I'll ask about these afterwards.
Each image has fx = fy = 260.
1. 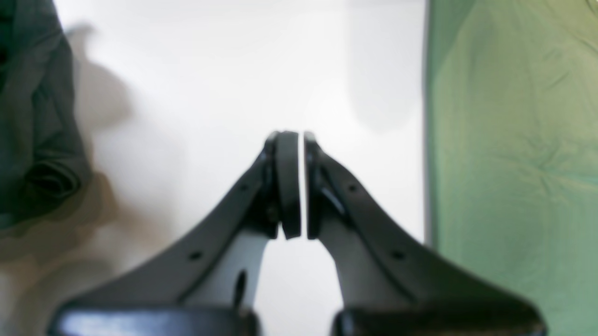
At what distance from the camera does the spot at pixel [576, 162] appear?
291 mm
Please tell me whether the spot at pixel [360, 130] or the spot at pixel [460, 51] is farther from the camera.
the spot at pixel [460, 51]
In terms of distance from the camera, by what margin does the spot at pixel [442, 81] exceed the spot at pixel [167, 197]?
83 mm
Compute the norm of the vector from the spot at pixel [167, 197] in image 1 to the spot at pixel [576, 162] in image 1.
436 mm
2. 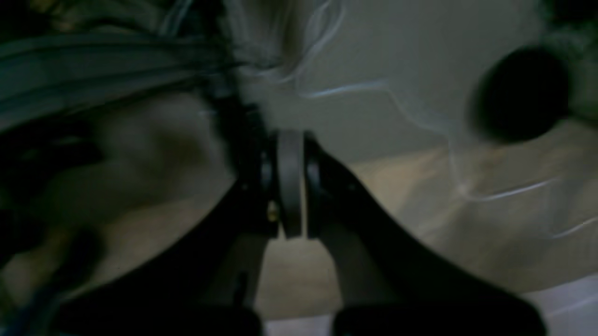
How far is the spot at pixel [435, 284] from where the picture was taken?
50 mm
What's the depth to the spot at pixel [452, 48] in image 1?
304 mm
